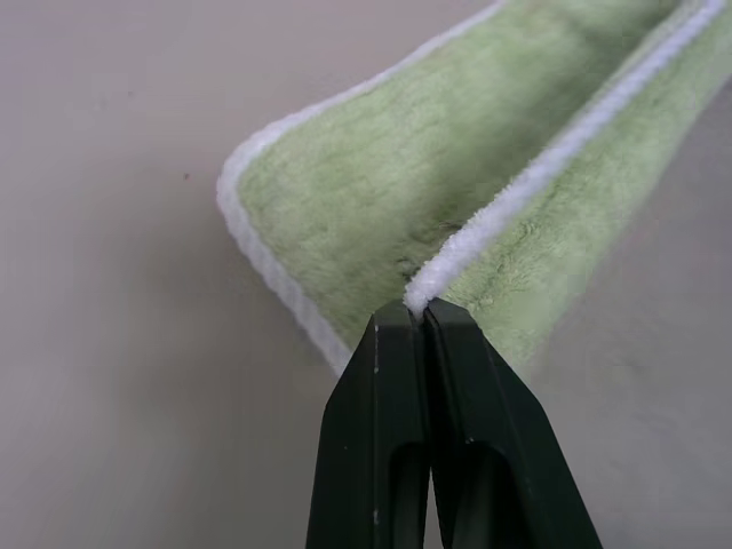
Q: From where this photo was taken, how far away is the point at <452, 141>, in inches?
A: 6.9 inches
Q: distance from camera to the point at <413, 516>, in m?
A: 0.062 metres
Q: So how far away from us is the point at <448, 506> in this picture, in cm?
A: 6.5 centimetres
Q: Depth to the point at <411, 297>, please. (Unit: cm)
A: 9.0 centimetres
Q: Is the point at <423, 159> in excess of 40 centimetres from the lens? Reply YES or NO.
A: NO
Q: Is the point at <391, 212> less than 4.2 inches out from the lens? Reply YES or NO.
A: NO
